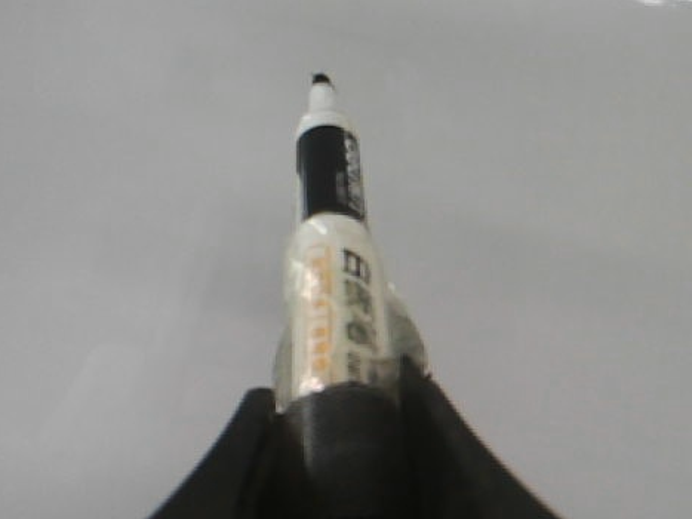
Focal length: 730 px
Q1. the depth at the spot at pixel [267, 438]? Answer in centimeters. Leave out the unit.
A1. 9.8

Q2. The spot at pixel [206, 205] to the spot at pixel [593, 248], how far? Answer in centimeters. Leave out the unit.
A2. 13.9

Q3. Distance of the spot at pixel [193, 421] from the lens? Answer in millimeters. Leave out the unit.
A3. 299

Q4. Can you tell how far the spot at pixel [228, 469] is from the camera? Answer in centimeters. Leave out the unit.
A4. 8.8

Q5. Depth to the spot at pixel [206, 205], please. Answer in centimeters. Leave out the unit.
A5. 27.1

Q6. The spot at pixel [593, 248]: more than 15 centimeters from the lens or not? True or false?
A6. True.

